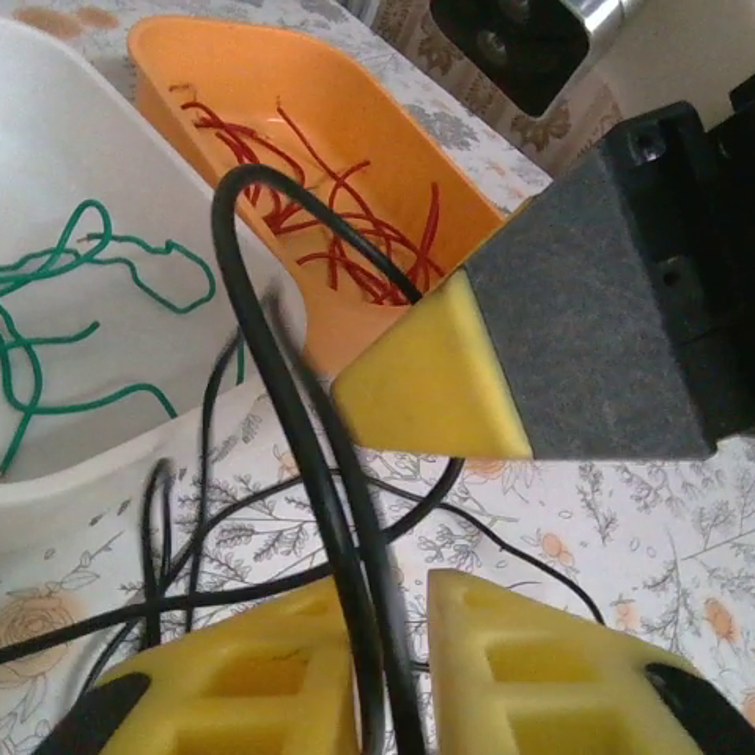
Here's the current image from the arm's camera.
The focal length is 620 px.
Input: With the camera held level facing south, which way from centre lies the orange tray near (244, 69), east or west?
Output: East
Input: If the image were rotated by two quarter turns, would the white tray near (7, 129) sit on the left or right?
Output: Right
